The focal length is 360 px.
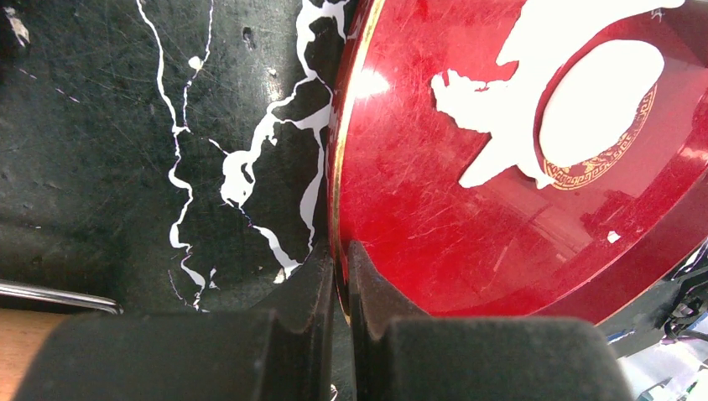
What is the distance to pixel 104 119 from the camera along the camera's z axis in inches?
3.77

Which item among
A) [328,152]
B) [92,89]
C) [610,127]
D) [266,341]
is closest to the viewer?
[266,341]

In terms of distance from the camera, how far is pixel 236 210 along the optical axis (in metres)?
0.126

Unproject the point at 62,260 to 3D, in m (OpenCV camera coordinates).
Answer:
(-0.091, 0.019, 0.110)

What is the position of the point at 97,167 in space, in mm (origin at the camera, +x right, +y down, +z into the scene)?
(-73, -9, 101)

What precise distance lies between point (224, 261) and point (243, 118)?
5.5cm

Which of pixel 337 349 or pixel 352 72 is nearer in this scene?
pixel 352 72

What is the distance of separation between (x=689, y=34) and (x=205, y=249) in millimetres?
220

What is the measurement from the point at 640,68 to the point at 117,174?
0.690 feet

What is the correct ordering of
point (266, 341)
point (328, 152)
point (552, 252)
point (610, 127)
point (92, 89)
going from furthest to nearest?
point (552, 252) > point (610, 127) > point (328, 152) > point (92, 89) > point (266, 341)

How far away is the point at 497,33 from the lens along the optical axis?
126 mm

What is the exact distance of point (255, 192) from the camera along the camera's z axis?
4.94 inches

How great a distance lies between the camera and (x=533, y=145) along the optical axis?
16.3 centimetres

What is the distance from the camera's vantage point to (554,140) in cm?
16.7

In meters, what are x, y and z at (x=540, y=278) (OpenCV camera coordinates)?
(0.117, 0.049, 0.228)

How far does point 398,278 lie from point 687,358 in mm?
691

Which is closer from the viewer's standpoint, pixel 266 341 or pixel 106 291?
pixel 266 341

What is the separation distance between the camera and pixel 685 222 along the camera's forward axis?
0.785ft

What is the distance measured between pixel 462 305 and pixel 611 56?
5.53 inches

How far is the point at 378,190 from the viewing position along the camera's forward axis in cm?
14.1

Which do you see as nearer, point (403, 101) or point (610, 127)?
point (403, 101)

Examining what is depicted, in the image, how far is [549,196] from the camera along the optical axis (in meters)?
0.189

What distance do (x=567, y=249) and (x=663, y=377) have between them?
0.578 metres
